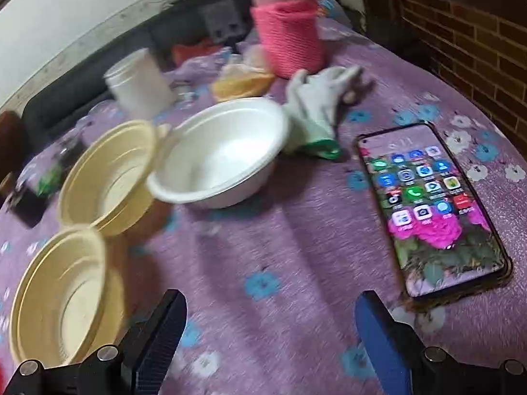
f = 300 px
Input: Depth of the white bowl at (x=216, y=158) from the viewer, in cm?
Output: Roughly 28.7 cm from the viewpoint.
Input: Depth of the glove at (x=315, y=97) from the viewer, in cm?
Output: Roughly 27.8 cm from the viewpoint.
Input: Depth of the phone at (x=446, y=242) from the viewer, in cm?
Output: Roughly 16.3 cm from the viewpoint.
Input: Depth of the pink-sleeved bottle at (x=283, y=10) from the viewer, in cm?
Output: Roughly 29.4 cm from the viewpoint.
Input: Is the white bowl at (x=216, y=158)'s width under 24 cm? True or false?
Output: True
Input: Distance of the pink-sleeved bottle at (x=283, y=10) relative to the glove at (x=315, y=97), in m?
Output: I'd say 0.132 m.
